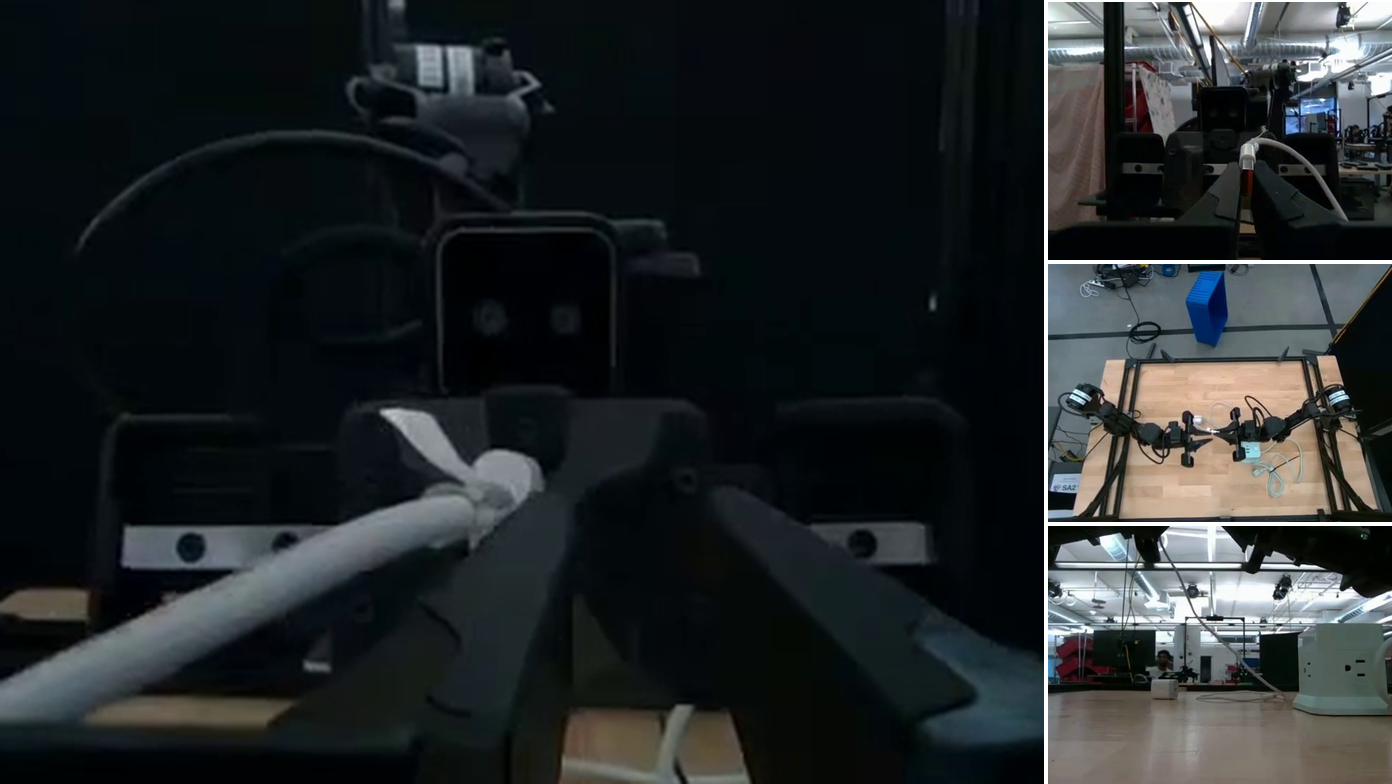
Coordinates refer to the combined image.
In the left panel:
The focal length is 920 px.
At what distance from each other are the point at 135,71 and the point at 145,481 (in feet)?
3.364

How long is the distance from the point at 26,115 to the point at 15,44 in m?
0.085

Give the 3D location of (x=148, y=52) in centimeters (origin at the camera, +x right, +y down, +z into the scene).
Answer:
(-43.8, -39.9, 107.4)

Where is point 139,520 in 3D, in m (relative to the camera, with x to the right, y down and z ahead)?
(-0.085, 0.029, 0.208)

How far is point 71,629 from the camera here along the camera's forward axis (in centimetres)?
74.4

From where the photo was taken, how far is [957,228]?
88.2 centimetres

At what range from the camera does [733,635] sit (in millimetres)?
95

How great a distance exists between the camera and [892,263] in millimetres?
975

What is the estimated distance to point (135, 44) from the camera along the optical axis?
107.5 centimetres

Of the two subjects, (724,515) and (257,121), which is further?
(257,121)

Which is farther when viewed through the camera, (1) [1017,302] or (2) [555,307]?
(1) [1017,302]

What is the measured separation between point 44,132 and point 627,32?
0.699 m

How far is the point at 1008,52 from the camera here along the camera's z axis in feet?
2.701

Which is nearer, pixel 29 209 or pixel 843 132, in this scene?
pixel 843 132

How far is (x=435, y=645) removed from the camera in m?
0.068

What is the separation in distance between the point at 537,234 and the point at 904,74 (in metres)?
0.895

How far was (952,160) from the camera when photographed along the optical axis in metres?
0.909
